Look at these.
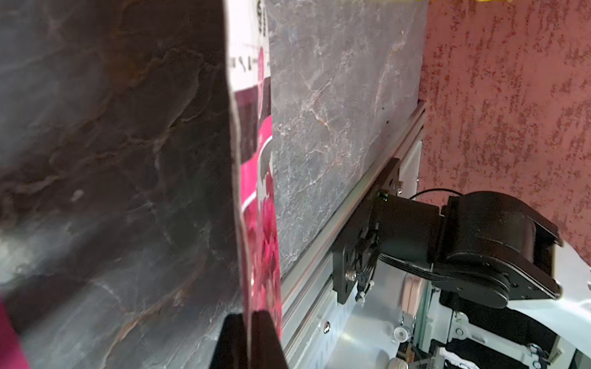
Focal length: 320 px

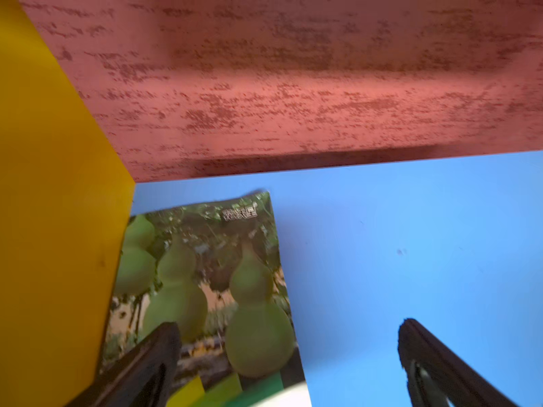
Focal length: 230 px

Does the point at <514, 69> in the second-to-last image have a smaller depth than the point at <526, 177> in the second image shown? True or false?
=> false
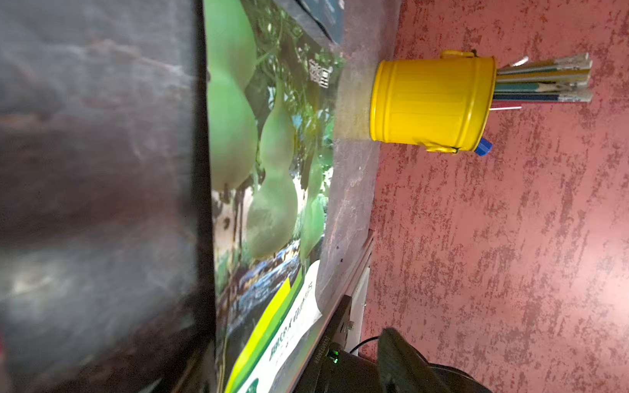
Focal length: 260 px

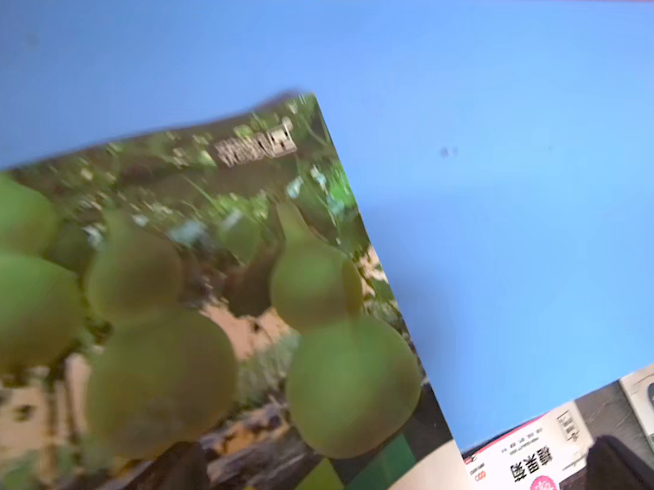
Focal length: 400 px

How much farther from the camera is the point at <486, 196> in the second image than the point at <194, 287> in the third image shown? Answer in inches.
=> 5.3 inches
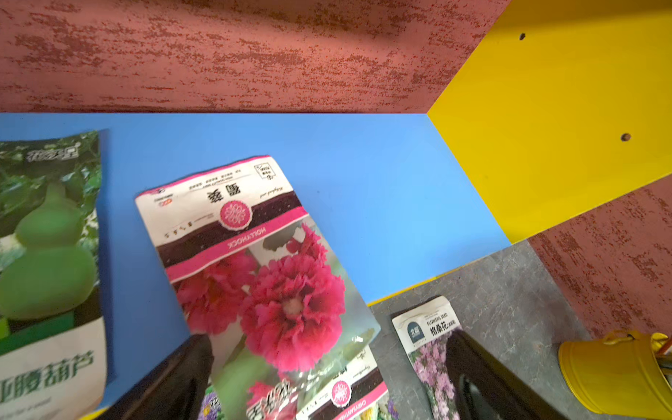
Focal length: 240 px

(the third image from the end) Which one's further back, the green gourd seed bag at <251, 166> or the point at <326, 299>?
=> the point at <326, 299>
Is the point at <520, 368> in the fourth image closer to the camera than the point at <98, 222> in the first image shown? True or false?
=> false
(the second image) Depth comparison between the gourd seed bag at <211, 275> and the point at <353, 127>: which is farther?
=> the point at <353, 127>
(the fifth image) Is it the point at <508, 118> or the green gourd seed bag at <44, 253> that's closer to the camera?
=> the green gourd seed bag at <44, 253>
